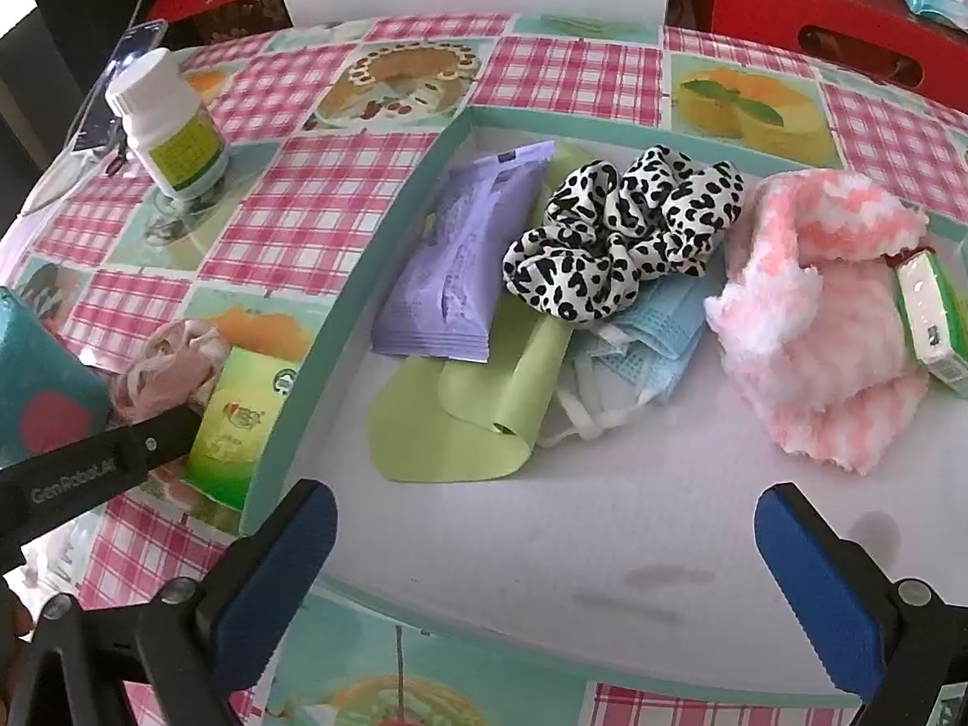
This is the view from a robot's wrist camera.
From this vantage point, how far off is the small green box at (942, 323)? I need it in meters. Roughly 0.150 meters.
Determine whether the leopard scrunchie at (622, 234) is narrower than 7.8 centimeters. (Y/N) Y
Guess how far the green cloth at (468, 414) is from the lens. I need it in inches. Maybe 7.3 inches.
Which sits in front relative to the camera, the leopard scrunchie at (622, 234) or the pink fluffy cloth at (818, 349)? I'd say the pink fluffy cloth.
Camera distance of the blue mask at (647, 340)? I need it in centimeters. 18.3 centimeters or so.
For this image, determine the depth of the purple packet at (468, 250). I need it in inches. That's 7.4 inches.
